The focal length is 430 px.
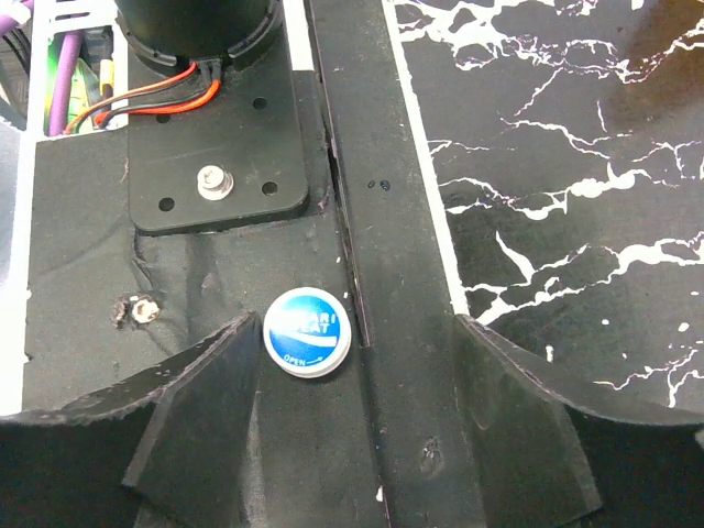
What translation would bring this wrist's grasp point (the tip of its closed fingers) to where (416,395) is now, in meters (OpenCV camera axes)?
(0.024, 0.027, 0.010)

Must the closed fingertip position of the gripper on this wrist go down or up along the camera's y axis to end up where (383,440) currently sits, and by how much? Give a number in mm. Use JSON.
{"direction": "down", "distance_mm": 43}

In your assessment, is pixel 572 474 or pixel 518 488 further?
pixel 518 488

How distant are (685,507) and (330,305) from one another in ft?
0.366

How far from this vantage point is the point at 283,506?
14.2cm

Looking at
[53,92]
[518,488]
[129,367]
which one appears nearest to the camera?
[518,488]

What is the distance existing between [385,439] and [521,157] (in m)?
0.129

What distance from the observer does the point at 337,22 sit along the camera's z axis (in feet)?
0.688

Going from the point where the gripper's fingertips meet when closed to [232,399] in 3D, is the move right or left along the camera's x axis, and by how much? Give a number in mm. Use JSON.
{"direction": "left", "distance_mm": 31}

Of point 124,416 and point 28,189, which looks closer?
point 124,416

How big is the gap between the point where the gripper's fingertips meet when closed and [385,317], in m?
0.022

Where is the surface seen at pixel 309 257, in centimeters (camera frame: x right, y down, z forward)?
(-1.8, -0.4, 16.8)

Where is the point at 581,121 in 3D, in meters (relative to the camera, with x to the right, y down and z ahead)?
(0.100, -0.066, 0.191)

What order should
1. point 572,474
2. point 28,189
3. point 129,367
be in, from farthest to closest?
point 28,189
point 129,367
point 572,474

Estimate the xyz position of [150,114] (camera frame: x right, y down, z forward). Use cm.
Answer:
(-8.6, -6.4, 17.7)

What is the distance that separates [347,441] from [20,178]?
169 millimetres

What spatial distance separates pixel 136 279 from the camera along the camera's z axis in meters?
0.162

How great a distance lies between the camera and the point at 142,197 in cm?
16.7

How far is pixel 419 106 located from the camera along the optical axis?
0.193 meters

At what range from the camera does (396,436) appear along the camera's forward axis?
15.6cm

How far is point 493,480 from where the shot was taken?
0.099m

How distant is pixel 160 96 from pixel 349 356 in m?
0.132

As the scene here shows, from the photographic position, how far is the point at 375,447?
0.507 feet

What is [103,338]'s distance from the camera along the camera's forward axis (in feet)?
0.509

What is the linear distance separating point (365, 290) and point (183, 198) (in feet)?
0.261

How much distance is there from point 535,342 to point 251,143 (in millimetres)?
135

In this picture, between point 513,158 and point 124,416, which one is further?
point 513,158
